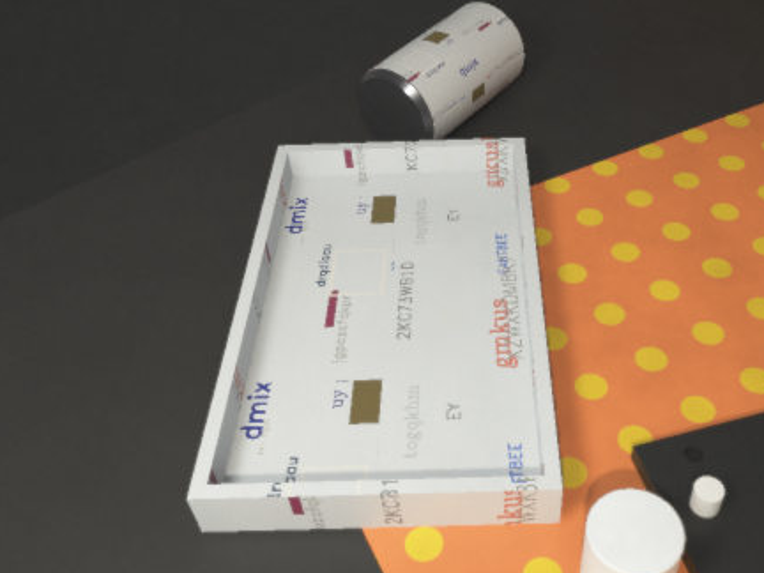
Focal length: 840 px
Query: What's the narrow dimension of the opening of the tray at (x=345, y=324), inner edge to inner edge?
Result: 14.8 cm
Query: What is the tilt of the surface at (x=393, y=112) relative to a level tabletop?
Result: 90°
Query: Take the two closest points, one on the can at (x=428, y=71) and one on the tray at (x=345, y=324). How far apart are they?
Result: 0.7 cm
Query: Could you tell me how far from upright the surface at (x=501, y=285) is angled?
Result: 90°
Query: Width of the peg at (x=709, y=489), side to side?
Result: 1.3 cm
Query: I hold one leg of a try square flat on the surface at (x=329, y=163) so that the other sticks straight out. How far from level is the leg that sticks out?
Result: 0°
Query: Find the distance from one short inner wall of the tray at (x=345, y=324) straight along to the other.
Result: 25.1 cm
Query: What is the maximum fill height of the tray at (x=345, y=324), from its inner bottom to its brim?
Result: 2.0 cm
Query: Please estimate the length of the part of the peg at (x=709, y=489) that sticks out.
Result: 1.2 cm
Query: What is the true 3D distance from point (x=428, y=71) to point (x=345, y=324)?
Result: 19.1 cm
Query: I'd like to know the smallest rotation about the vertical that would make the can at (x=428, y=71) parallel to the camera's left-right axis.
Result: 51°
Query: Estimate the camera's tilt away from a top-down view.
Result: 46°
